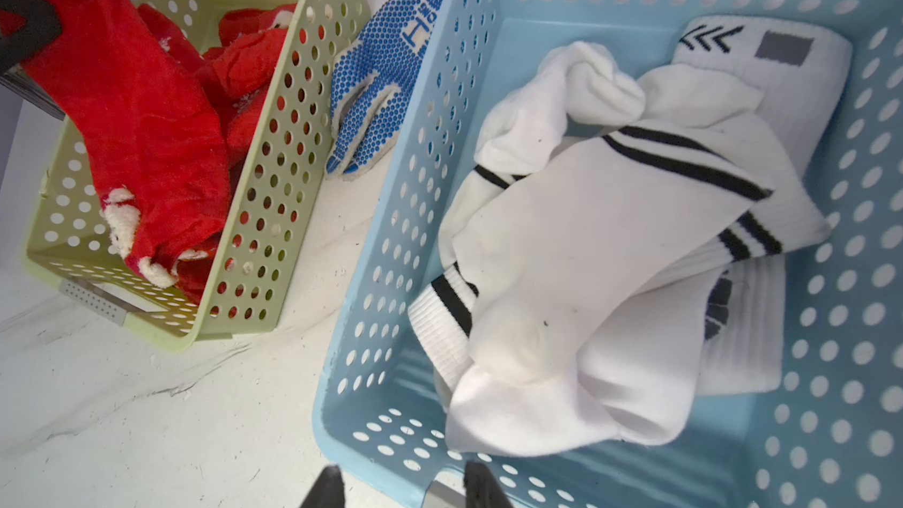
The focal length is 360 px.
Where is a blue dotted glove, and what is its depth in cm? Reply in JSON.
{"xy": [380, 63], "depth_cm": 28.7}
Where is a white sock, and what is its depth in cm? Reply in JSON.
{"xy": [580, 88], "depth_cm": 20.1}
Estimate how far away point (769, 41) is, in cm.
19.4
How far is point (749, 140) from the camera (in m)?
0.181
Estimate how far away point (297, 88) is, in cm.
24.4
